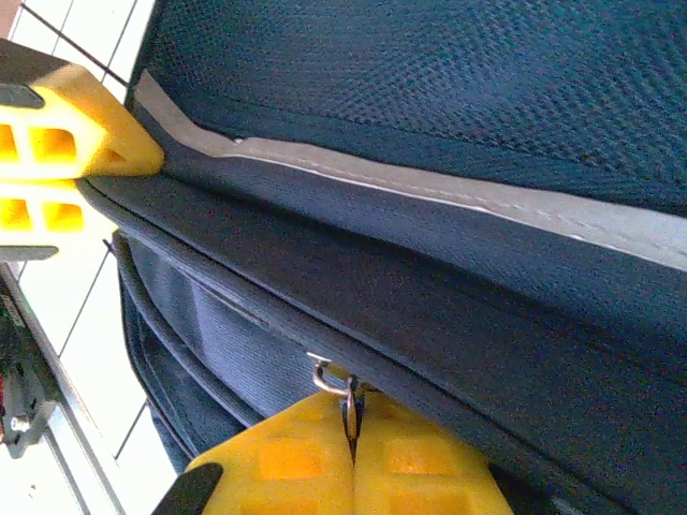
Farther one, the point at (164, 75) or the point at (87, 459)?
The point at (87, 459).

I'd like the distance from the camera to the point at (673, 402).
69 mm.

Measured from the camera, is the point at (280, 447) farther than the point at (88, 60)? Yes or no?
No.

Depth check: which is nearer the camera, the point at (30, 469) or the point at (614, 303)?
The point at (614, 303).

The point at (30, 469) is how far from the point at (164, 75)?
332 mm.

